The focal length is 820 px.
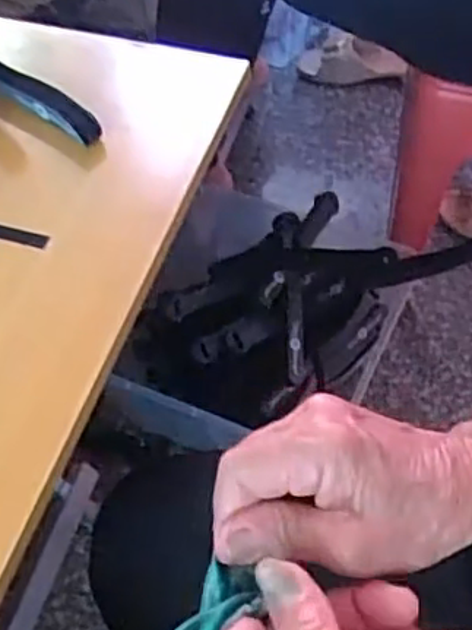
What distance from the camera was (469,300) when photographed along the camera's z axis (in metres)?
1.047

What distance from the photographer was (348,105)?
4.205 ft

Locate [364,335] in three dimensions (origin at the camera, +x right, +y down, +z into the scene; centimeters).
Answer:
(15.0, 2.4, 94.2)

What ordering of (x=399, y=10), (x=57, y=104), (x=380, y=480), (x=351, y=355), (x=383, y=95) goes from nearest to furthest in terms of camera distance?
1. (x=380, y=480)
2. (x=57, y=104)
3. (x=399, y=10)
4. (x=351, y=355)
5. (x=383, y=95)

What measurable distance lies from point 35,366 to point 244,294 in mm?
421

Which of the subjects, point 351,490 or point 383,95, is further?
point 383,95

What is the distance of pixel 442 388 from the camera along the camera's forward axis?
979 millimetres

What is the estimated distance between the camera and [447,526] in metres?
0.337

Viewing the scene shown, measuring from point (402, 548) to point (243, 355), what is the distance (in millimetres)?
520

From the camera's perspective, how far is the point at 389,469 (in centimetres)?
32.9

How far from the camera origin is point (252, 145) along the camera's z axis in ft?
3.961

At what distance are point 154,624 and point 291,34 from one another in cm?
105.1

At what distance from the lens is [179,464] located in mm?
514

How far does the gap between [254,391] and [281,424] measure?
19.97 inches

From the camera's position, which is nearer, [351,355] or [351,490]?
[351,490]

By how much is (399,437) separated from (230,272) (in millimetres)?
511

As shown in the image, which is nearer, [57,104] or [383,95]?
[57,104]

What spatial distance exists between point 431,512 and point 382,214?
2.818 feet

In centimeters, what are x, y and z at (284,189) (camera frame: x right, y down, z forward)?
(7.2, -18.7, 120.9)

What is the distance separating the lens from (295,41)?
1323mm

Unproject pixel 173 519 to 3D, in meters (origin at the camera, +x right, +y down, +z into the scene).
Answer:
(-0.038, 0.124, 0.506)

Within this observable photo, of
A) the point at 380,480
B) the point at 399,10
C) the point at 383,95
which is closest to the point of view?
the point at 380,480

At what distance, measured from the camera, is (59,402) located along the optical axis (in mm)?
441
